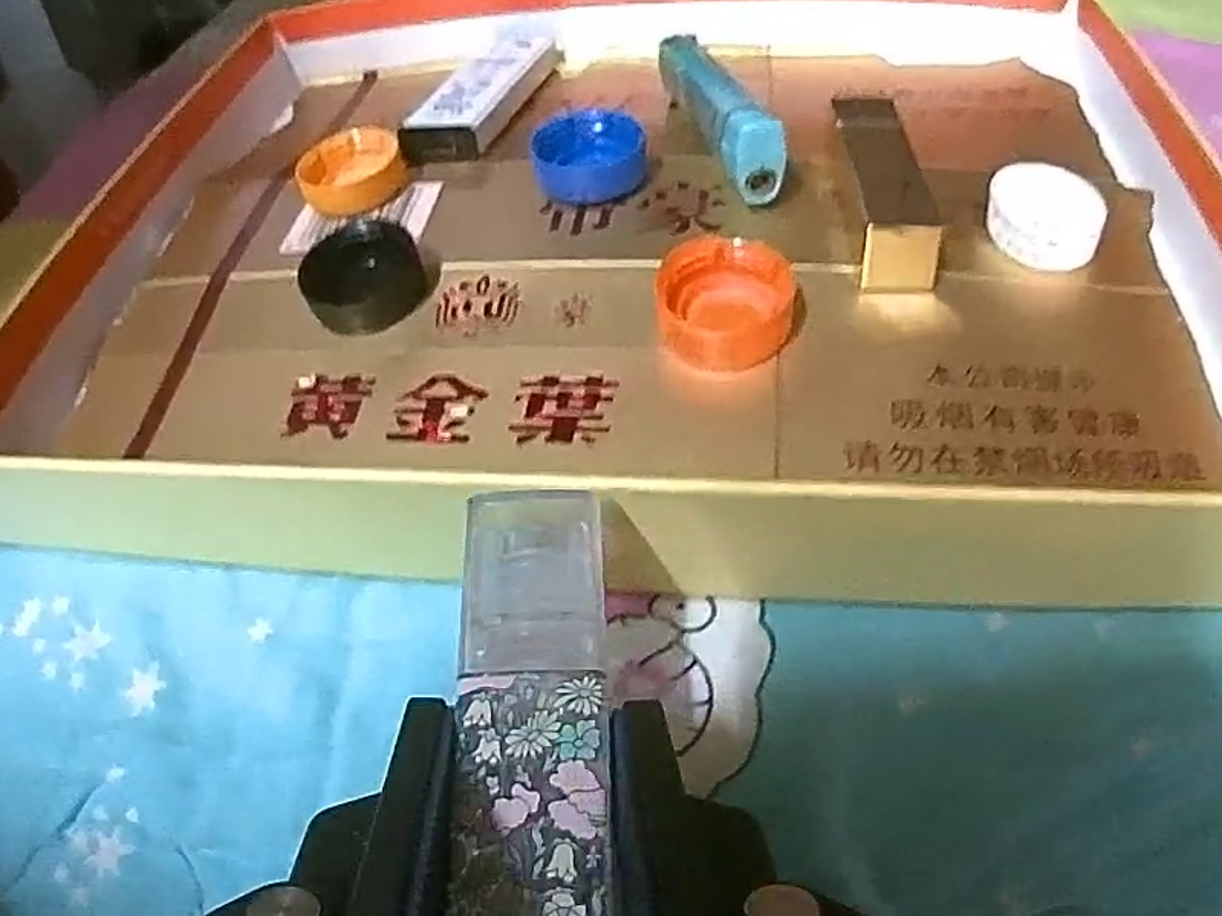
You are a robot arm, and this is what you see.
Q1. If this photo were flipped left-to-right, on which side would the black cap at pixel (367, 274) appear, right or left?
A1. right

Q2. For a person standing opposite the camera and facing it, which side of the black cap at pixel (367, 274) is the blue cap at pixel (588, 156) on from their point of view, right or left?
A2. left

